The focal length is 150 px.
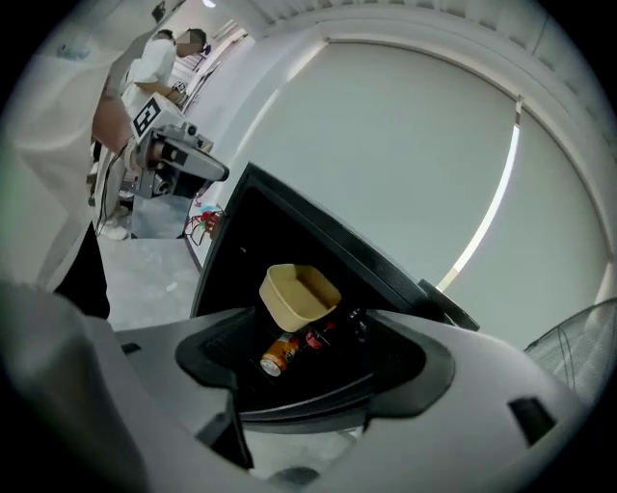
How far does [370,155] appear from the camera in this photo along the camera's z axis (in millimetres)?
687

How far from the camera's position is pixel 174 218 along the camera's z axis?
1.055 m

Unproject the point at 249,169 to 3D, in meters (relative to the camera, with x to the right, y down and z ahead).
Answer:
(-0.108, -0.134, 0.239)

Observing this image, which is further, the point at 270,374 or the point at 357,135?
the point at 357,135

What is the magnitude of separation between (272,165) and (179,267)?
112.7 centimetres

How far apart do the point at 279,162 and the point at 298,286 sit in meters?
0.952

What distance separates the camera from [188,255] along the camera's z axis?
1121 millimetres

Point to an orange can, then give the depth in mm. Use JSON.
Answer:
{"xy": [278, 356], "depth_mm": 288}

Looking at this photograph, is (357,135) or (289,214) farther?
(357,135)

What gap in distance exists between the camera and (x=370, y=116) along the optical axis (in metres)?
0.668

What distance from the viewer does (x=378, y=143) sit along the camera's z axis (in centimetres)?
66.4

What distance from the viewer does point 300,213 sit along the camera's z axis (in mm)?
195

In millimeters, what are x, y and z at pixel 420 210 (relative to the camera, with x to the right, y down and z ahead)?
(539, -158, 590)

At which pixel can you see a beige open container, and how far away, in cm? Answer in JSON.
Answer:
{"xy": [298, 296], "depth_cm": 28.7}

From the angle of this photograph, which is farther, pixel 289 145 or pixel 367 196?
pixel 289 145

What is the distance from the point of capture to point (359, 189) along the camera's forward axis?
2.373 ft

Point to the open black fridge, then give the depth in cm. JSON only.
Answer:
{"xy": [232, 250], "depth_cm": 30.4}

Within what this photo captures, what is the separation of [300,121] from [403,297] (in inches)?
47.76

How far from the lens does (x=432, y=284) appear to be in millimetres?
564

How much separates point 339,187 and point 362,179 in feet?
0.417
